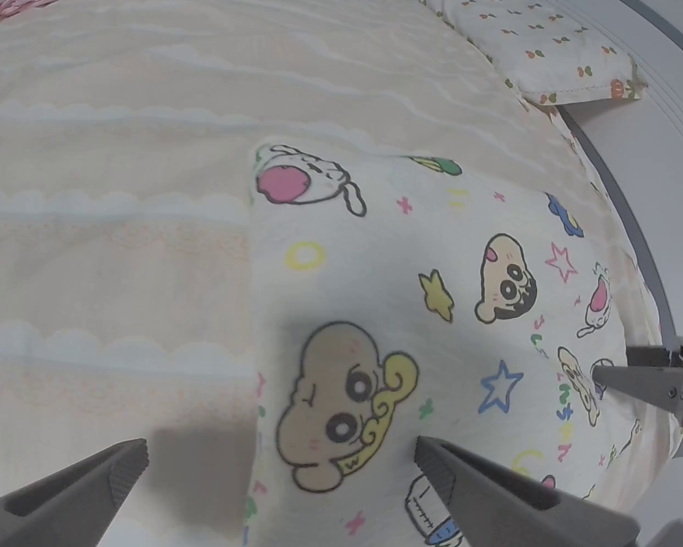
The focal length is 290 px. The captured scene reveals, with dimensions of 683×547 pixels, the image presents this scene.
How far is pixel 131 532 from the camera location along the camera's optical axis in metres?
0.059

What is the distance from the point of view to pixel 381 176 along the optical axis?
11.8cm

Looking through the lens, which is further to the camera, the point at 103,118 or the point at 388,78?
the point at 388,78

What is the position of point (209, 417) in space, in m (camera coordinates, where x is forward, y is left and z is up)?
(0.094, 0.050, -0.056)

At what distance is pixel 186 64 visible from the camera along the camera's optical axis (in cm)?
17.7

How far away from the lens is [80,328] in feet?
0.278

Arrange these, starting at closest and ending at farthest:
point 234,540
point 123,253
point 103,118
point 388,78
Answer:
point 234,540, point 123,253, point 103,118, point 388,78

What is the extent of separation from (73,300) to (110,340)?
2.5cm

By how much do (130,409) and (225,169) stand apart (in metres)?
0.130

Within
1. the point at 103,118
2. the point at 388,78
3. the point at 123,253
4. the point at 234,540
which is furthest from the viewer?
the point at 388,78

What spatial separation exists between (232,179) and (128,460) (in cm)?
13.9

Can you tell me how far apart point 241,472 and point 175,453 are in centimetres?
2.7

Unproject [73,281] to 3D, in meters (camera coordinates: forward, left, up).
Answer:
(0.090, 0.114, 0.000)

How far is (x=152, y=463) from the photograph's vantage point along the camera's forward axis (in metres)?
0.077

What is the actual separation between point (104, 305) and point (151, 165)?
8.3 cm

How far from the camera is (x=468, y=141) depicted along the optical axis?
0.915 ft

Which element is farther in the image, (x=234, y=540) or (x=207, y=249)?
(x=207, y=249)

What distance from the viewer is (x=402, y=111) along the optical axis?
251 millimetres

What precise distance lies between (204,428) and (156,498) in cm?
3.4

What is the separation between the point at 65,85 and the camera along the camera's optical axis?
0.418 ft

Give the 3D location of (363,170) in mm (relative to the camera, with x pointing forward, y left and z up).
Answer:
(118, -10, 42)

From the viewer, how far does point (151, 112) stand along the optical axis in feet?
0.479

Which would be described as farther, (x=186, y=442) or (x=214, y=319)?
(x=214, y=319)
